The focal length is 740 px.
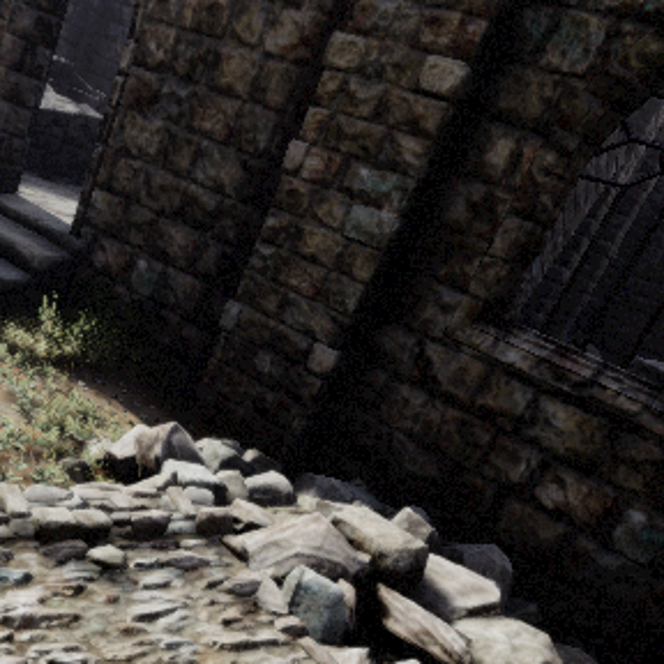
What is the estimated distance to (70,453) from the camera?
5.81 m

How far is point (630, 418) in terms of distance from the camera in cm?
673

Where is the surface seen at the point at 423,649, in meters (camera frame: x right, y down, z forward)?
(0.54, 1.93, 4.44)

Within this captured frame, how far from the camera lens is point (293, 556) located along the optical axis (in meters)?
4.64

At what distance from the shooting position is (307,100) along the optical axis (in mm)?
7955

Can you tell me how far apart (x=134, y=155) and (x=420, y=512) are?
5.28 m

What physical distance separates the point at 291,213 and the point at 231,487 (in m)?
3.17

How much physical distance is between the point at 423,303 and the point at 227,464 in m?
2.60

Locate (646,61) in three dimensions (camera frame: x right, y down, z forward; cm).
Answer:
(236, -204, 687)

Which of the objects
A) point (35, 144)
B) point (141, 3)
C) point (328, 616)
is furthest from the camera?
point (35, 144)

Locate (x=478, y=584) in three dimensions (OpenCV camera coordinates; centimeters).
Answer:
(97, 175, 516)

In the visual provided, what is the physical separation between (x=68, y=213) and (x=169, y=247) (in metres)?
3.58

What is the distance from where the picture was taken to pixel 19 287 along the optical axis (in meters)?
8.33

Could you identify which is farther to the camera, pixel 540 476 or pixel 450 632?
pixel 540 476

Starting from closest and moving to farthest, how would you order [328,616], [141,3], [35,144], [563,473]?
[328,616] → [563,473] → [141,3] → [35,144]

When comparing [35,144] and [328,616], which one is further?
[35,144]

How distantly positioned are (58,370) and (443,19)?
15.7 feet

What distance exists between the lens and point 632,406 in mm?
6785

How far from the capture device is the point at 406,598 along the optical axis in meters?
5.04

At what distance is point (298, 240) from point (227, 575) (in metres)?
4.22

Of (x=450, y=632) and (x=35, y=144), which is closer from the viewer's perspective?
(x=450, y=632)

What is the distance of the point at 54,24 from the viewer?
975 cm

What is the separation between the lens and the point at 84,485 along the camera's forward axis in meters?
5.12
